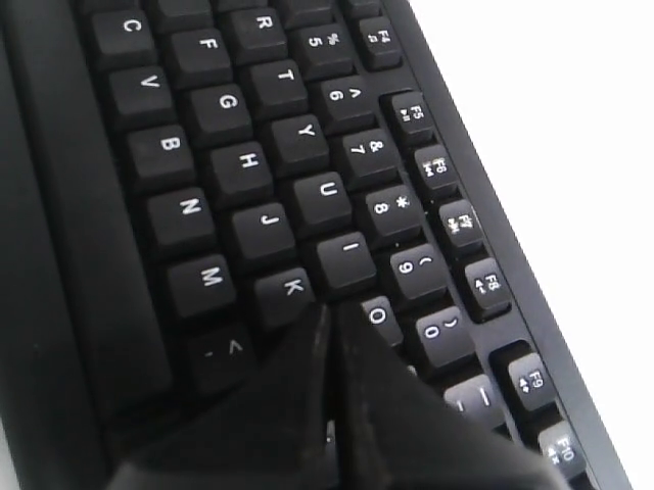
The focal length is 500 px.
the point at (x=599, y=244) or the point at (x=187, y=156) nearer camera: The point at (x=187, y=156)
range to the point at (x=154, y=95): 5.5 in
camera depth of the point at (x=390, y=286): 5.5 in
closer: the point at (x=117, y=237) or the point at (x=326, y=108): The point at (x=117, y=237)
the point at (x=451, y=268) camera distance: 5.8 in
